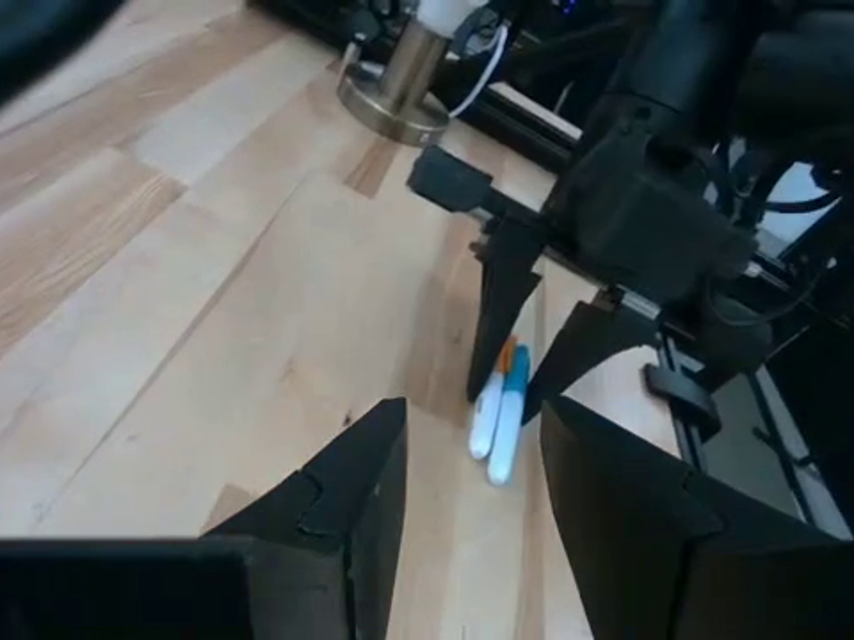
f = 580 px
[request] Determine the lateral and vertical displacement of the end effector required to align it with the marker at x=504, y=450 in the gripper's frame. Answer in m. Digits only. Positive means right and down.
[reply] +0.025, +0.091
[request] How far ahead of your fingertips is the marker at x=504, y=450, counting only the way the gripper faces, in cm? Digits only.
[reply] 13.7
